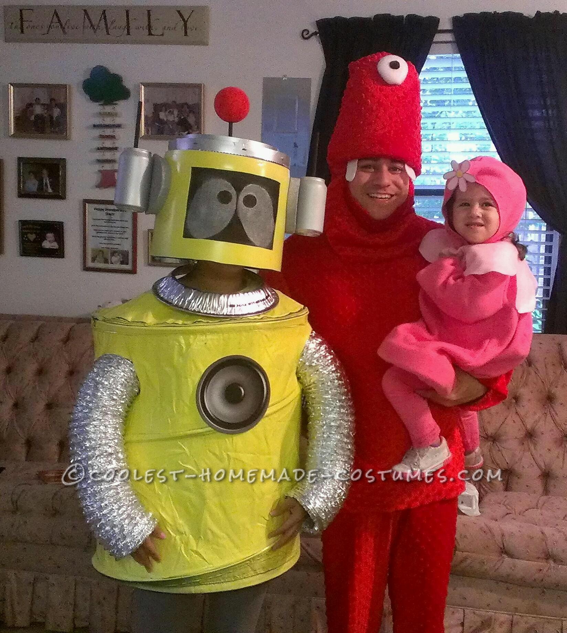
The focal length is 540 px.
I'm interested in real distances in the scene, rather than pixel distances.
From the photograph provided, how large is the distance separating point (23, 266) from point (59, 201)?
0.37 m

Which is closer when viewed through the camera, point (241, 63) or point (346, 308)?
point (346, 308)

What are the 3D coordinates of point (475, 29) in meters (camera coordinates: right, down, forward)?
(0.81, -1.21, 2.29)

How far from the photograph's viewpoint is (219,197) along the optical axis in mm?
876

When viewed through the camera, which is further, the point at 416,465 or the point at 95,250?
the point at 95,250

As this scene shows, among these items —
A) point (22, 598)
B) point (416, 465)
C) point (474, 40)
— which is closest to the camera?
point (416, 465)

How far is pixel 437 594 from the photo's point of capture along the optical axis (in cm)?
111

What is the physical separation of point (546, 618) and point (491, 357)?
98 cm

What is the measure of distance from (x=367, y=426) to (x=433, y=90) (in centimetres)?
195

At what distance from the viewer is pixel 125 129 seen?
2.52 metres

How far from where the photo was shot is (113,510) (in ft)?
2.75

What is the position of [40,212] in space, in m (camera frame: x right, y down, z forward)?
(-1.18, -0.51, 2.62)

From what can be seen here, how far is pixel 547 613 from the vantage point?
59.8 inches

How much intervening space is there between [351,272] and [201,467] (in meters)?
0.50

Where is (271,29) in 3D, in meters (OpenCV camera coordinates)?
(-0.05, -1.28, 2.42)

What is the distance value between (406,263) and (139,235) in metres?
1.74

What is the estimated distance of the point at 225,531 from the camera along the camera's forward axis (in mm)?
873

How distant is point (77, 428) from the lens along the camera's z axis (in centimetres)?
87

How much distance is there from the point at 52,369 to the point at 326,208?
1393 mm

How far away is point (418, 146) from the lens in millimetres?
1158

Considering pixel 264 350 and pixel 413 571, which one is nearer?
pixel 264 350

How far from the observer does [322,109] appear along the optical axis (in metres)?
2.37

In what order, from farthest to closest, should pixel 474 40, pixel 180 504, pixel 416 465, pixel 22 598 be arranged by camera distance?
pixel 474 40
pixel 22 598
pixel 416 465
pixel 180 504
